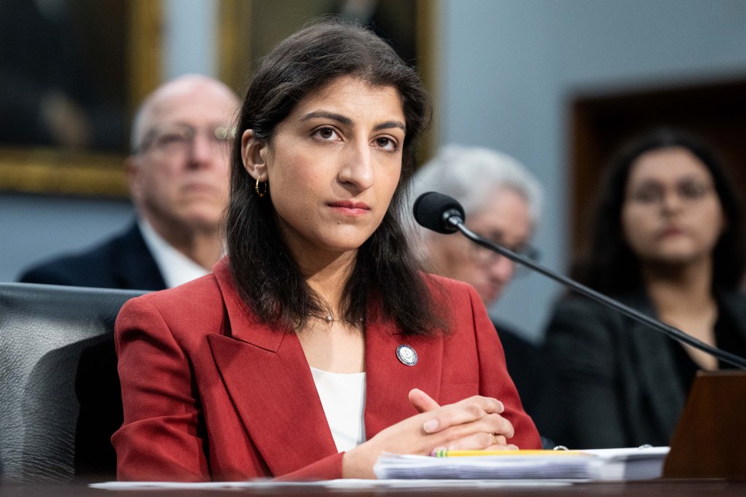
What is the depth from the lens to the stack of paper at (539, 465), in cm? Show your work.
Edges: (374, 471), (662, 463)
Actual size parallel to the image plane ≈ 22.6 cm
Size in the image = sqrt((662 - 374)^2 + (471 - 463)^2) = 288 px
Focal length ≈ 4130 px
Distance = focal length * actual size / size in the image = 4130 * 22.6 / 288 = 324.1 cm
